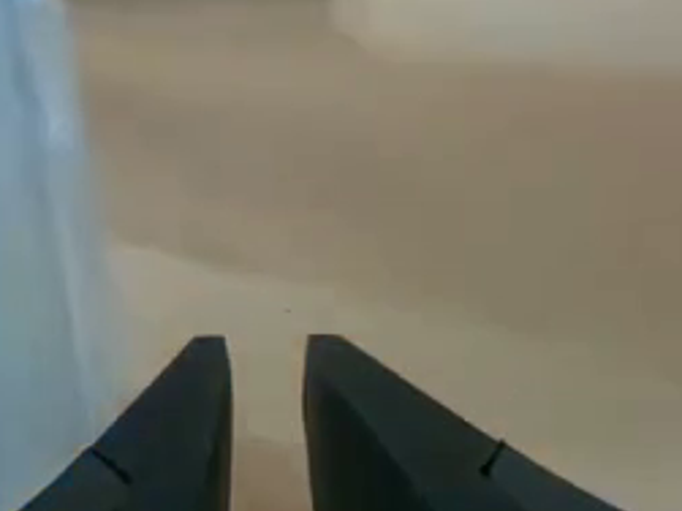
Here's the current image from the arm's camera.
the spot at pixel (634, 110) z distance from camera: 14.4 centimeters
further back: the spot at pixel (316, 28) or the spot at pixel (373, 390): the spot at pixel (316, 28)
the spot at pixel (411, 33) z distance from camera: 16.0 centimeters
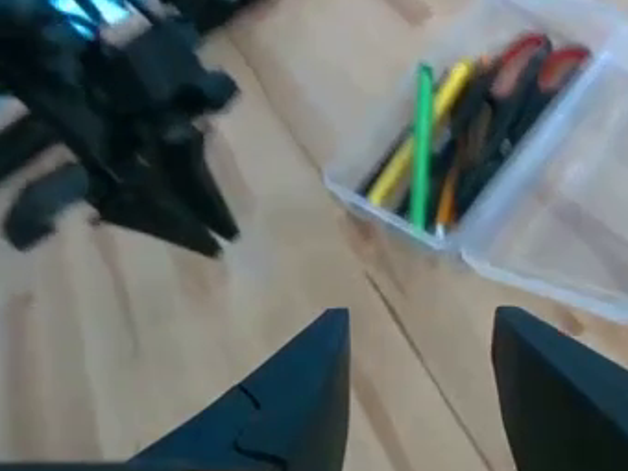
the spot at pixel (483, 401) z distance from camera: 32.5 centimeters
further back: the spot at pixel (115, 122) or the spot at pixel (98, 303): the spot at pixel (98, 303)
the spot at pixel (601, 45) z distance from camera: 42.2 centimeters
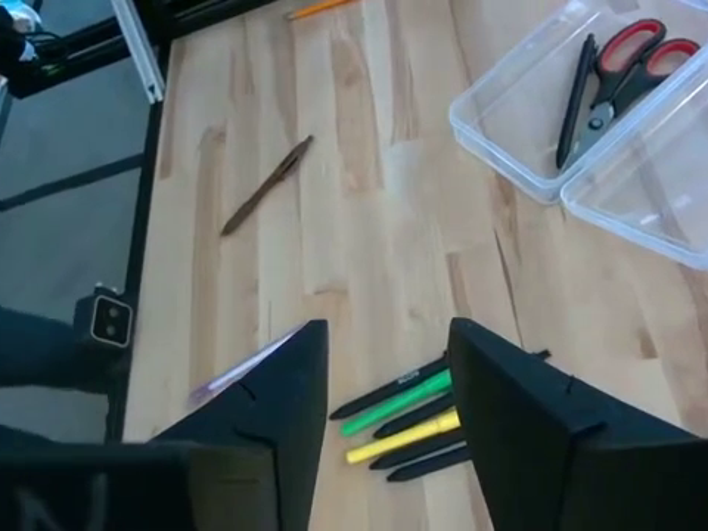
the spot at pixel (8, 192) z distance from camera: 203.1 centimeters
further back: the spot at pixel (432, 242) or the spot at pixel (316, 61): the spot at pixel (316, 61)
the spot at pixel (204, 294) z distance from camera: 47.6 centimeters
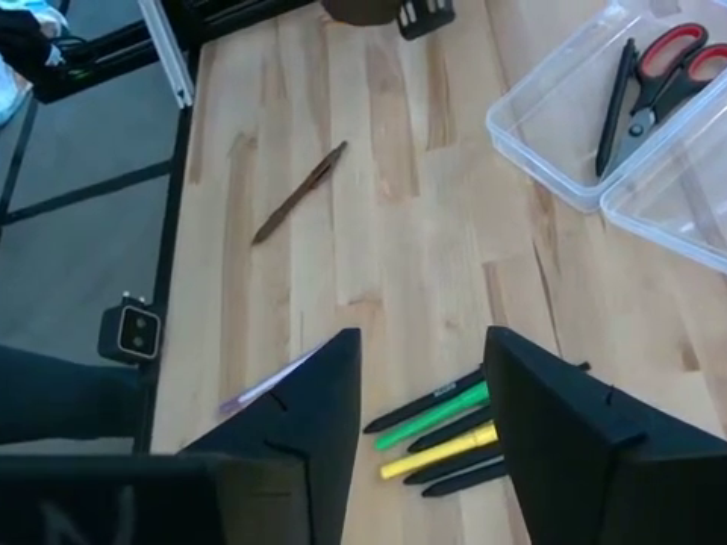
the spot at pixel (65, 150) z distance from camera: 217.2 centimeters
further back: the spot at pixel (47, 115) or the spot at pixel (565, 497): the spot at pixel (47, 115)
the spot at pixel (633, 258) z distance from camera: 36.5 centimeters
